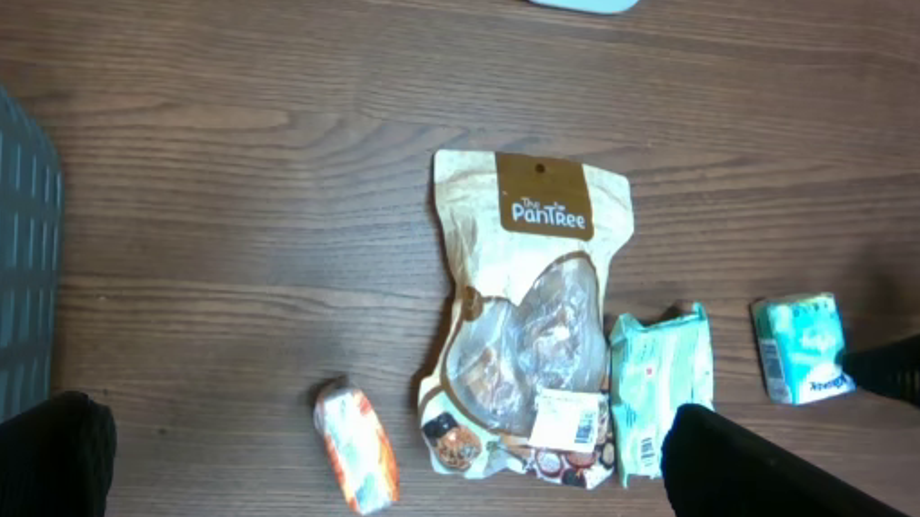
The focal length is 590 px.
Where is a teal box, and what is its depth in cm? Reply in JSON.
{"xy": [796, 319], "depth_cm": 42.8}
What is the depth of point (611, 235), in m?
0.42
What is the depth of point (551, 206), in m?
0.41
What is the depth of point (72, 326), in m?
0.38
